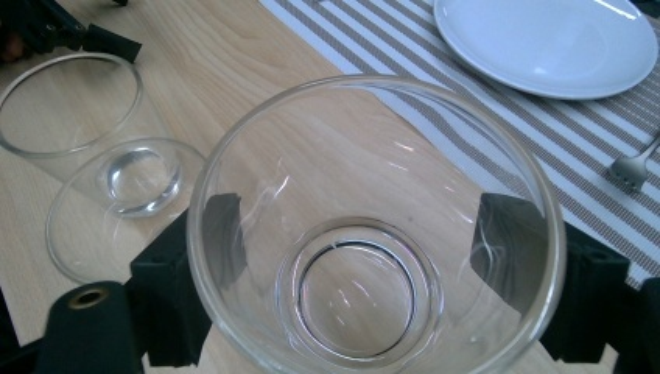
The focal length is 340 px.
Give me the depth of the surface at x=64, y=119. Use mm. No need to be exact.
276 mm
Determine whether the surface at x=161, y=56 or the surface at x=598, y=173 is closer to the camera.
the surface at x=598, y=173
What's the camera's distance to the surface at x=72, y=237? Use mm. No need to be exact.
228 mm
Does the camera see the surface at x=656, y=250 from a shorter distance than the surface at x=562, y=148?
yes
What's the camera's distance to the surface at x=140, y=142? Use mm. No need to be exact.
250 mm
